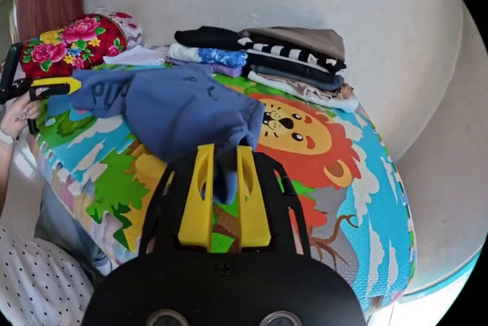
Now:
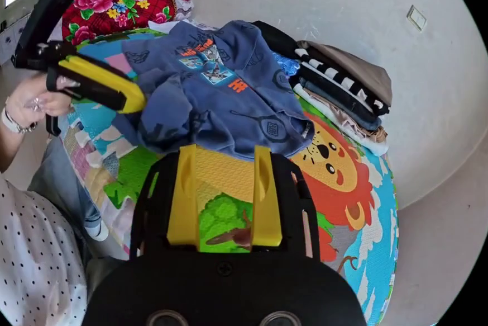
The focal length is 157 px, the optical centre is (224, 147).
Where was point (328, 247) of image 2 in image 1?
[313, 212]
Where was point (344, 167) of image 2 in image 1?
[313, 131]
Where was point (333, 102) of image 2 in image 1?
[288, 76]
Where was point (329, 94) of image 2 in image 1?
[282, 70]
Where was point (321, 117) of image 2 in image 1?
[282, 94]
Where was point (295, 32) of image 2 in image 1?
[238, 25]
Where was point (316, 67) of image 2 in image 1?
[261, 50]
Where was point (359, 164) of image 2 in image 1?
[331, 125]
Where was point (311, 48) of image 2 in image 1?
[253, 35]
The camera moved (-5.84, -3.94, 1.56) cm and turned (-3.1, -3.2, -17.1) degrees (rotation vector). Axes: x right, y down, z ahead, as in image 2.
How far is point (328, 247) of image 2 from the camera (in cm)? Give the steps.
In image 1: (313, 212)
Lens distortion: too large to triangulate
Depth by eye: about 20.8 cm
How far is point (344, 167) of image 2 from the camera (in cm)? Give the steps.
In image 1: (313, 131)
Lens distortion: too large to triangulate
Depth by eye: about 35.0 cm
